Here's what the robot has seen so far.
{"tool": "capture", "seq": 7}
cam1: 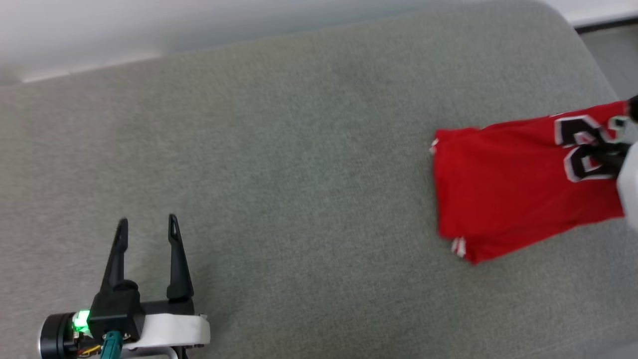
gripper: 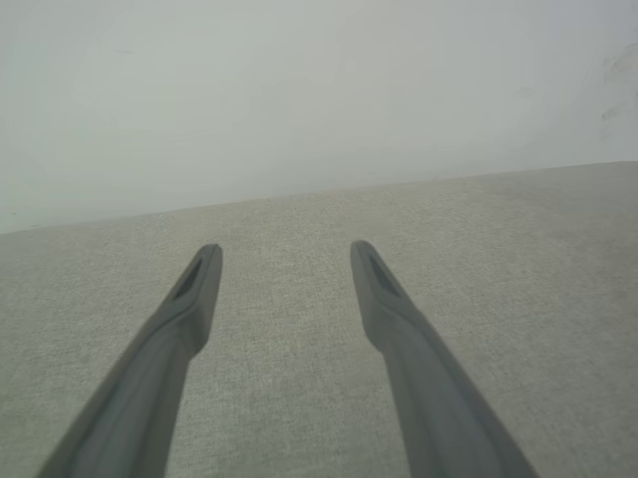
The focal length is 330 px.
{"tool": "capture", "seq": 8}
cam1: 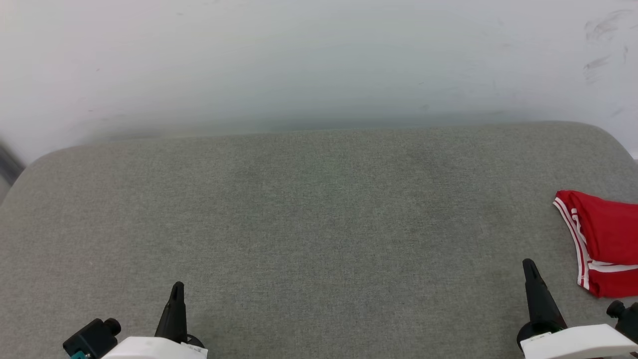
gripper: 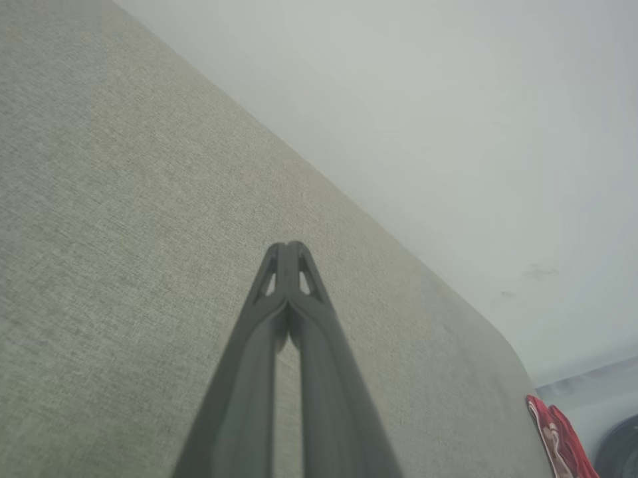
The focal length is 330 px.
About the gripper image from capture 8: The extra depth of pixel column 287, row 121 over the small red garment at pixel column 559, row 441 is 16cm.
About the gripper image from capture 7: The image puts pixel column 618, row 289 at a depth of 24cm.
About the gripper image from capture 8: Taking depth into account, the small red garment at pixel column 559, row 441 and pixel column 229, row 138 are 61cm apart.
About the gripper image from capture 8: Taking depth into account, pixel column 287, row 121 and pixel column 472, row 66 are 35cm apart.
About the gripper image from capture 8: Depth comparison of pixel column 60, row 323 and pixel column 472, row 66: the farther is pixel column 472, row 66.
